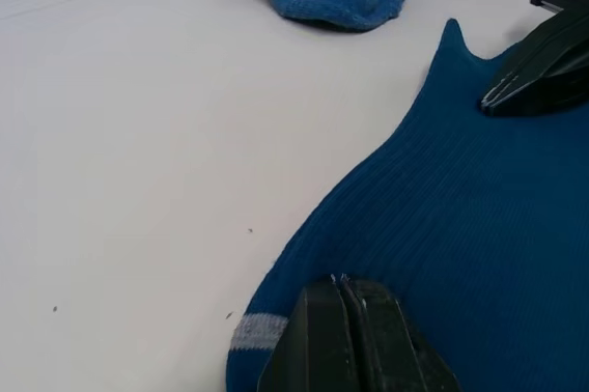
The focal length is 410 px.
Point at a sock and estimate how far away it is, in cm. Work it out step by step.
Position in the image: (347, 15)
Edge pixels: (280, 15), (397, 15)
Apparent span = 397 - 280 = 117 px
Actual span ≈ 6.3 cm
Distance from the camera = focal length * actual span / apparent span = 410 * 6.3 / 117 = 22.1 cm
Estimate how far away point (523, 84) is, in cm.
14.3
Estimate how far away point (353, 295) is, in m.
0.081
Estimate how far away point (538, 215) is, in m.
0.116
